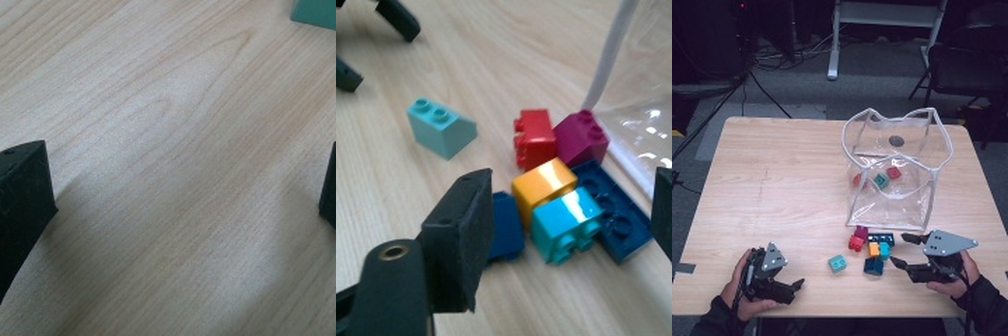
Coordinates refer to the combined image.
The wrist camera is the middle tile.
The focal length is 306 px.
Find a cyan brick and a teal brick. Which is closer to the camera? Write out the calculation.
Cyan brick: pixel (567, 224), depth ≈ 15.2 cm
Teal brick: pixel (441, 128), depth ≈ 19.0 cm
Depths: 15.2 < 19.0
Closer to the camera: cyan brick
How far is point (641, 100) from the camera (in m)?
0.28
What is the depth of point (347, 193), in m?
0.19
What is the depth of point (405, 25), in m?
0.29
